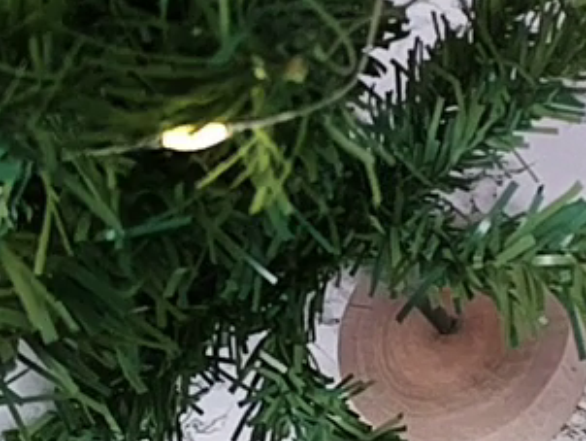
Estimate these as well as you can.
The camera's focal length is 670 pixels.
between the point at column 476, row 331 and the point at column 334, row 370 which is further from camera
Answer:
The point at column 334, row 370
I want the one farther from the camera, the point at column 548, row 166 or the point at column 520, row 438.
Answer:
The point at column 548, row 166
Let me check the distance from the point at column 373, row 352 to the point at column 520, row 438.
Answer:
Approximately 3.0 inches
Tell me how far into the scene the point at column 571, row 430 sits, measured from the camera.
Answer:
Approximately 10.7 inches
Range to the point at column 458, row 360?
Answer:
Approximately 10.5 inches
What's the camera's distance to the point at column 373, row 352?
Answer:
Approximately 11.5 inches
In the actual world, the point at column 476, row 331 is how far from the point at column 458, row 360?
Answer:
Approximately 0.6 inches
